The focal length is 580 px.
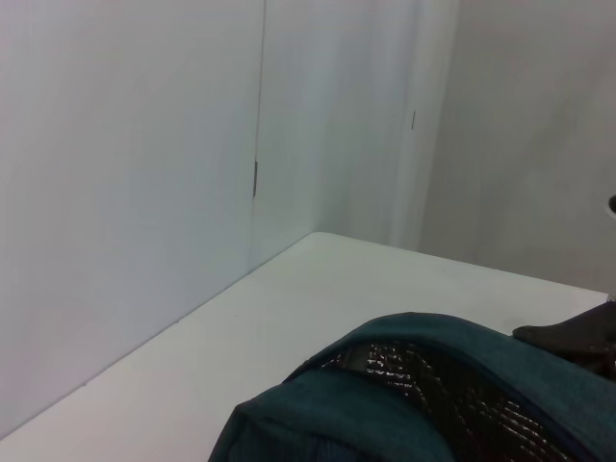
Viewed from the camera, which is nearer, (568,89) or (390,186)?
(390,186)

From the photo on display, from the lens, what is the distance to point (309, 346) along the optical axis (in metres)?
0.600

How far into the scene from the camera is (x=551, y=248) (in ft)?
5.419

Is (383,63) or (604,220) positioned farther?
(604,220)

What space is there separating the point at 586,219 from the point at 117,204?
1.444m

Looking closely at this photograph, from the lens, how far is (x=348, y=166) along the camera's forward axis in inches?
39.49

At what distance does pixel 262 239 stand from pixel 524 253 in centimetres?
115.8

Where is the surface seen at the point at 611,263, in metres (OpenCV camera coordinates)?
(0.838, 0.080, 1.602)

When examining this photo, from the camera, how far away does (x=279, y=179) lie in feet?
2.494

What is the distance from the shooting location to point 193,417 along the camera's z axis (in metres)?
0.476

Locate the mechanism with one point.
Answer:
[573,339]

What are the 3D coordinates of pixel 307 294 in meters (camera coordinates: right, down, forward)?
(0.007, 0.074, 0.716)

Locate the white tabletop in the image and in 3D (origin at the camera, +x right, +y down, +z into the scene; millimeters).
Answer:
[290,319], at (-13, 95, 649)

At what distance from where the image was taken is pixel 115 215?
1.578 feet

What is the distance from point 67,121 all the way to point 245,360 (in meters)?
0.272

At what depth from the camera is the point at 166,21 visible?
0.484 metres

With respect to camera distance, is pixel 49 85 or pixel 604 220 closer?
pixel 49 85

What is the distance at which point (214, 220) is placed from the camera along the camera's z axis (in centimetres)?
63.1

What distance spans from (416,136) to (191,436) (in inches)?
43.45

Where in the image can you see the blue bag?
(404,395)
